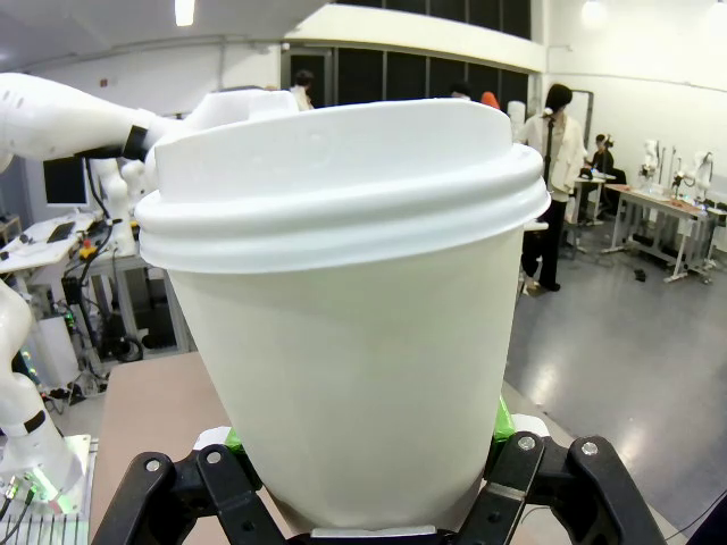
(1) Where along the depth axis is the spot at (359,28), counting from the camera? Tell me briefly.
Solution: The scene depth at the spot at (359,28) is 5.53 metres.
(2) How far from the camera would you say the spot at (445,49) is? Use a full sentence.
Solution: The distance between the lens and the spot at (445,49) is 6.06 metres.
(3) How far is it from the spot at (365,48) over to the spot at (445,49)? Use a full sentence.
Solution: The 3D distance between the spot at (365,48) and the spot at (445,49) comes to 1.40 metres.
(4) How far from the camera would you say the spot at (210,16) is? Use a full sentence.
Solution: The camera is separated from the spot at (210,16) by 3.98 metres.
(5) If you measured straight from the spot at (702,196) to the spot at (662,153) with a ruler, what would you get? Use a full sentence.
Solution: The straight-line distance between the spot at (702,196) and the spot at (662,153) is 1.12 metres.
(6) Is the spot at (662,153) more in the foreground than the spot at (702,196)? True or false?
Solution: False
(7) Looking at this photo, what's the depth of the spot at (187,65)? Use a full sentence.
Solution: From the lens, the spot at (187,65) is about 5.14 metres away.
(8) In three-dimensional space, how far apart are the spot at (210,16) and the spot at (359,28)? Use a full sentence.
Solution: The spot at (359,28) lies at a distance from the spot at (210,16) of about 2.46 metres.
